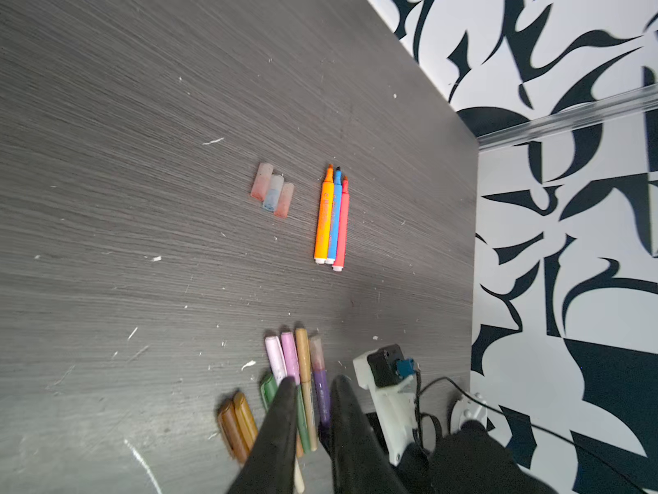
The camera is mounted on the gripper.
If you want to line up with the orange plastic marker at (328, 187), is it a left or a right move?
Answer: right
distance left right from fingers to the translucent pink pen cap at (287, 336) in centimetres?
Answer: 2.5 cm left
What is the remaining forward travel for the fingers to reach the translucent pink pen cap at (287, 336) in centimetres?
Answer: 16.5 cm
Along the approach axis only, how far from the fingertips to the orange plastic marker at (328, 187) in centimetres?
Answer: 28.5 cm
